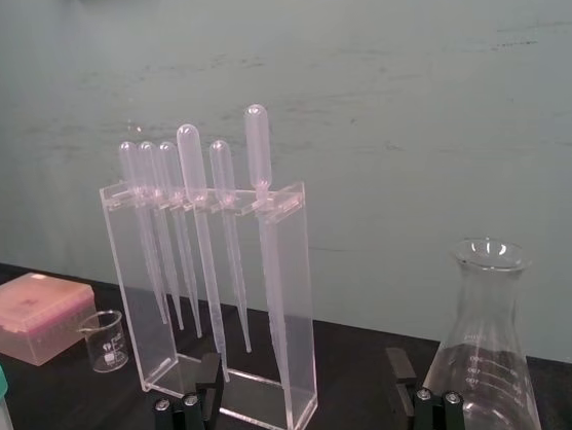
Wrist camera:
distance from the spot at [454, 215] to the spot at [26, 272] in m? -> about 0.683 m
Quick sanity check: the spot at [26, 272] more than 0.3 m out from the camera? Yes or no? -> yes
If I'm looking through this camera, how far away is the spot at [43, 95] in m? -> about 0.912 m
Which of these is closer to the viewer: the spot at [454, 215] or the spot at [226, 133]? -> the spot at [454, 215]
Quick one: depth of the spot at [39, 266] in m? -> about 1.139 m
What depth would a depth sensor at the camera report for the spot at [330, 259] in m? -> about 0.720 m
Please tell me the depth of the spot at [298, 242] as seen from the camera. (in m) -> about 0.276 m
